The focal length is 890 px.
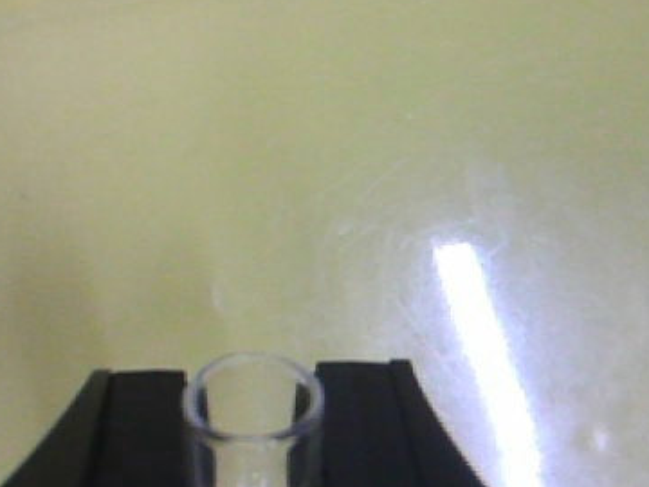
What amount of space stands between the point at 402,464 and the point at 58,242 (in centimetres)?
10.9

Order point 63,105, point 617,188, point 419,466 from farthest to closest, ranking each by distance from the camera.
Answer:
point 617,188 > point 63,105 > point 419,466

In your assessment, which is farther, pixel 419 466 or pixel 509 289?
pixel 509 289

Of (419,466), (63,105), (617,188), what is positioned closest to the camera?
(419,466)

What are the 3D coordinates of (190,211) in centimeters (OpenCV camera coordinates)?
(-2.8, -0.6, 18.2)

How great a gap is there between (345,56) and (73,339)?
0.267ft

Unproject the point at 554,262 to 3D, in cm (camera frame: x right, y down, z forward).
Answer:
(4.9, 0.4, 19.5)

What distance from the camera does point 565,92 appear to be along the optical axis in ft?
0.64

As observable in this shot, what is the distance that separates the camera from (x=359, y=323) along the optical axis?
0.618 feet

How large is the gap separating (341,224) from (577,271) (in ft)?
0.17

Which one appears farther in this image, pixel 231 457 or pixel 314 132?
pixel 314 132

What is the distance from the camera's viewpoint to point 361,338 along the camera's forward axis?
188 millimetres

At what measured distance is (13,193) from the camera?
17.6cm

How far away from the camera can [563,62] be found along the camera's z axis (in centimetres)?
19.4

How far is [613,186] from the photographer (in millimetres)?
197

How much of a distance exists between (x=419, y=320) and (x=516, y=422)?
30 mm

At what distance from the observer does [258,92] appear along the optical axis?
183 mm

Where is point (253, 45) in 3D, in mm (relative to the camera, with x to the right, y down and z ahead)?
(-15, -41, 183)

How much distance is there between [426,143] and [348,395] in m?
0.10

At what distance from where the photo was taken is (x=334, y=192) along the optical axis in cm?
18.7

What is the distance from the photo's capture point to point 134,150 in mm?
180

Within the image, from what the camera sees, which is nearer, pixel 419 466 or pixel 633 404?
pixel 419 466

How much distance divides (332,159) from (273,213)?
17mm
